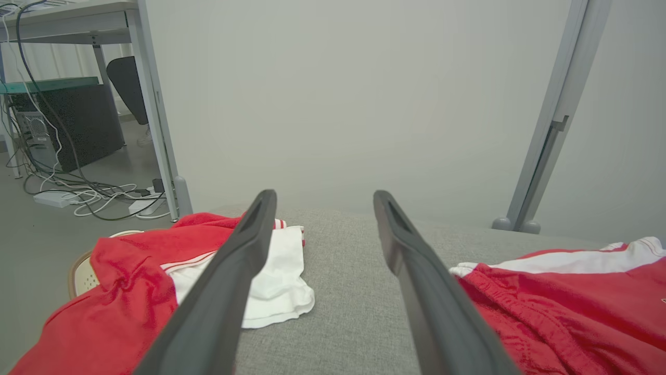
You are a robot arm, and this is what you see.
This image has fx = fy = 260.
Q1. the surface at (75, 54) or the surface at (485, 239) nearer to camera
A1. the surface at (485, 239)

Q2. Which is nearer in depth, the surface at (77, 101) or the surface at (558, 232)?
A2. the surface at (558, 232)

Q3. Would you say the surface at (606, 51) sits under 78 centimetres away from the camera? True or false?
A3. true

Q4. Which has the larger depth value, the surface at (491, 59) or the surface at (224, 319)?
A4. the surface at (491, 59)

